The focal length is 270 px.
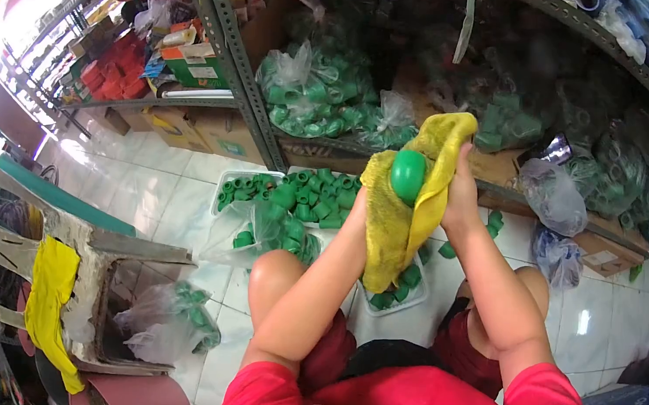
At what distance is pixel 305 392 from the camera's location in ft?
1.06

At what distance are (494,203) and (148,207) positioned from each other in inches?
57.13

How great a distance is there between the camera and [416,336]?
2.392 feet

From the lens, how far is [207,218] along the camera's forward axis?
94.2cm

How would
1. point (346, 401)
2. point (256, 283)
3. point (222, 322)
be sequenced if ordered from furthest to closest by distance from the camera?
1. point (222, 322)
2. point (256, 283)
3. point (346, 401)

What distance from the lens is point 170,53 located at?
23.34 inches

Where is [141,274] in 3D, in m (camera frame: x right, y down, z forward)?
(-0.777, 0.295, 0.913)

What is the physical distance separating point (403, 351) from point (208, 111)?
0.93 metres

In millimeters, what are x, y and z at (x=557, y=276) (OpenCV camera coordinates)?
(728, 224, 580)

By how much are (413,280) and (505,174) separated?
1.319ft

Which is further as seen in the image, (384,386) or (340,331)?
(340,331)

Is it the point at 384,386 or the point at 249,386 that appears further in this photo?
the point at 384,386

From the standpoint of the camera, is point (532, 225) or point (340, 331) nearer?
point (340, 331)

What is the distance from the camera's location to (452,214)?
0.34 m

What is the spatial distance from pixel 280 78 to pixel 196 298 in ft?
2.40

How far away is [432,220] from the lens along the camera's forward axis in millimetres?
351

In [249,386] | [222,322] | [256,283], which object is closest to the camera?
[249,386]

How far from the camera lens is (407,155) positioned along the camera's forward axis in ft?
1.07

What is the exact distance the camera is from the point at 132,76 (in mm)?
725

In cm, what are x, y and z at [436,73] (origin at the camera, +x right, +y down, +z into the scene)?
(32.2, -38.0, 67.0)

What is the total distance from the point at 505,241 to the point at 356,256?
76.9 cm

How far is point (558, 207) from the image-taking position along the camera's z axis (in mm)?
465

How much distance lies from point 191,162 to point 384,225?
1037 mm
